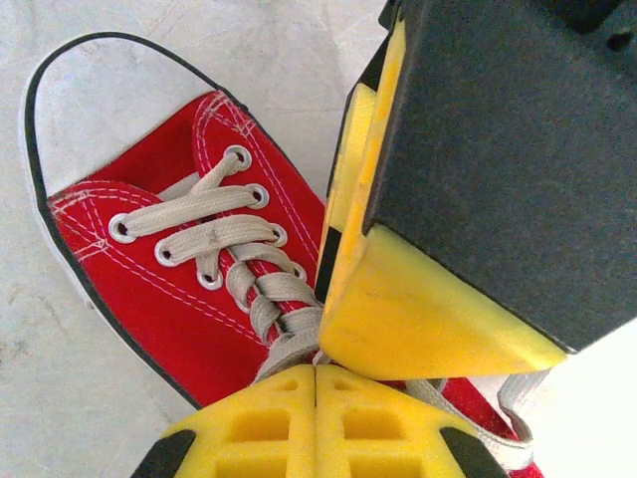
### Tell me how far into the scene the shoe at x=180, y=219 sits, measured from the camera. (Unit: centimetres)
12.4 centimetres

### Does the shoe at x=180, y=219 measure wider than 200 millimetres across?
no

